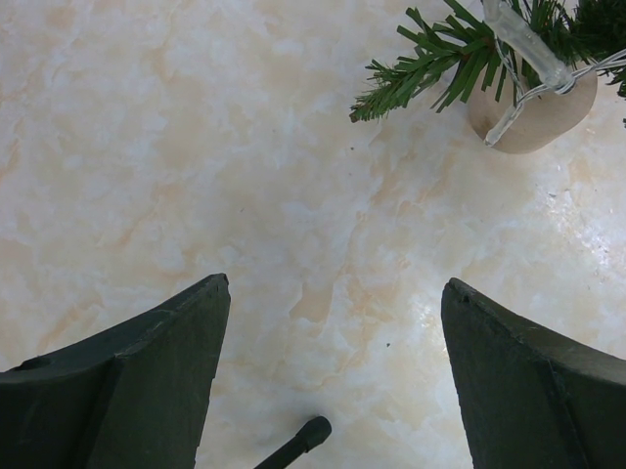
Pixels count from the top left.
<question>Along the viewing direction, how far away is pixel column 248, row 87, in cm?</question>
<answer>35.7 centimetres</answer>
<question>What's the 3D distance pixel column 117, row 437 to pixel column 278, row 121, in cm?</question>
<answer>30.3 centimetres</answer>
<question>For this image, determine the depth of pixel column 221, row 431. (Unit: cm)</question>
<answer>34.5 centimetres</answer>
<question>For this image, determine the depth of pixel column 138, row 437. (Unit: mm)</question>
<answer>86 millimetres</answer>
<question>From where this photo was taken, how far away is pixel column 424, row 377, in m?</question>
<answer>0.324 metres</answer>
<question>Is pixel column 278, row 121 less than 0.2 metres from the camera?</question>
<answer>no</answer>
